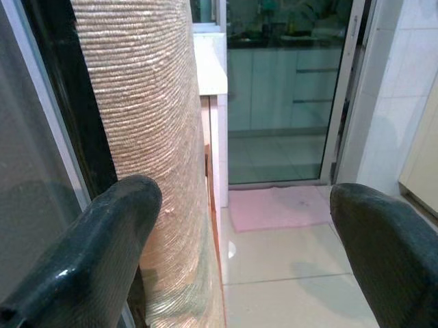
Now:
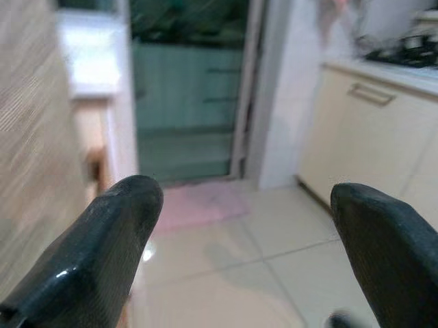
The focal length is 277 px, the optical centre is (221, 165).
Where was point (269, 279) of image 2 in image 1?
hidden
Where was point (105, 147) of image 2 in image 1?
[208, 145]
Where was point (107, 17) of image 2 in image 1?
[208, 25]
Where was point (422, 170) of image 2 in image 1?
out of view
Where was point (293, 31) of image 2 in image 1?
[405, 18]
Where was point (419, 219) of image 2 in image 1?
on the gripper
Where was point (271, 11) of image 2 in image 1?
[376, 0]
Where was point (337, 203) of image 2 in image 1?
on the gripper
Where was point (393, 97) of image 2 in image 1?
out of view
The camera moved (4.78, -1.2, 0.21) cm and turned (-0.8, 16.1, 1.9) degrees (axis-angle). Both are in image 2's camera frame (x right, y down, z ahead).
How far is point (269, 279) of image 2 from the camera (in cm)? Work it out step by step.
In image 1: hidden, so can't triangulate
Depth by eye ≈ 103.0 cm
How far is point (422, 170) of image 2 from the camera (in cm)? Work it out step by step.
In image 1: out of view, so can't triangulate
Depth by eye ≈ 92.9 cm
